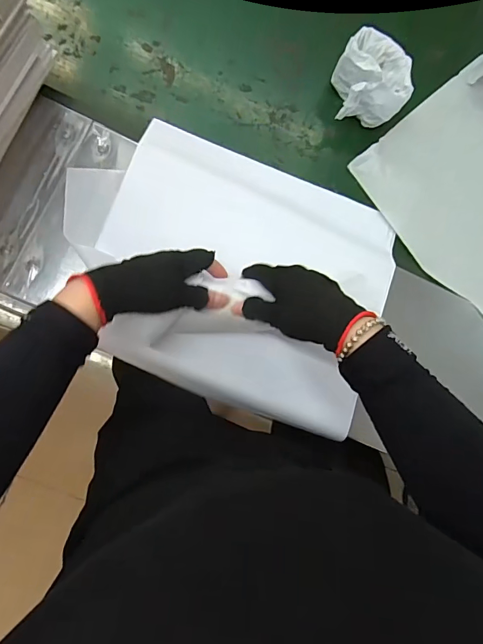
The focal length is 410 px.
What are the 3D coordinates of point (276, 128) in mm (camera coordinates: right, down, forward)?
(48, -269, 564)

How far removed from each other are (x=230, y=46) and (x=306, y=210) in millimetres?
253

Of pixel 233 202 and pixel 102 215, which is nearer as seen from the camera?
pixel 102 215

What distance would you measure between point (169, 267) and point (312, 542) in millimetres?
344

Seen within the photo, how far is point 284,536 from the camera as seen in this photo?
466 millimetres

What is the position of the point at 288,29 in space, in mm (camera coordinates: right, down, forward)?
(67, -415, 577)

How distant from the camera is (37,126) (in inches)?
19.25

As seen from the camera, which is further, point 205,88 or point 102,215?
point 205,88

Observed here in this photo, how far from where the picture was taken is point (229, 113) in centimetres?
55.6

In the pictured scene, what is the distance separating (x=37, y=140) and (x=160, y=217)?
0.173 meters

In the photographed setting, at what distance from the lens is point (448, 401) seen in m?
0.327

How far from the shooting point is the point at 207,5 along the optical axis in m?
0.565

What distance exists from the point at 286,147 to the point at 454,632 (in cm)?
57.0

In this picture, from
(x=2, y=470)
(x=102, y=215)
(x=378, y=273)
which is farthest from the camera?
(x=378, y=273)

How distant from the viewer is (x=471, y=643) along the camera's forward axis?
0.340 m

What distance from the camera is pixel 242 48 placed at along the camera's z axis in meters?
0.564

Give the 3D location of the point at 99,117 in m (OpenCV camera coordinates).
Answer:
(-0.176, -0.253, 0.502)

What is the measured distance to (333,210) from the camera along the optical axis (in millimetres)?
553

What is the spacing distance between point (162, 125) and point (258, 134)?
130 millimetres

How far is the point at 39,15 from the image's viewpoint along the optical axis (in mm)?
530

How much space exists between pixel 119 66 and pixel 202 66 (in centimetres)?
11.1

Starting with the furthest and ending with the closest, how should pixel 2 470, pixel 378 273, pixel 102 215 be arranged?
pixel 378 273 → pixel 102 215 → pixel 2 470
